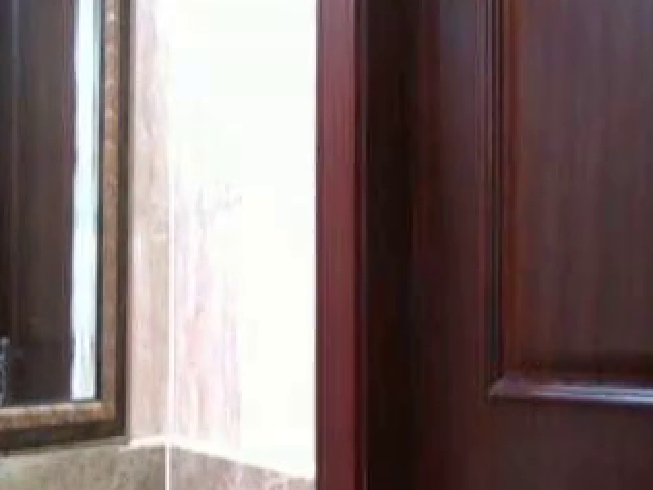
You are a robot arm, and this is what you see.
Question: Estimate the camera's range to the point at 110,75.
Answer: roughly 110.3 cm

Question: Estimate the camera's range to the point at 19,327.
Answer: roughly 185.2 cm

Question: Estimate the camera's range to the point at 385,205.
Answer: roughly 88.7 cm

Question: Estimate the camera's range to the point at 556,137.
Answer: roughly 78.0 cm

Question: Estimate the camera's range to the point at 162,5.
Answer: roughly 122.8 cm

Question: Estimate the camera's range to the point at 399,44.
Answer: roughly 91.9 cm

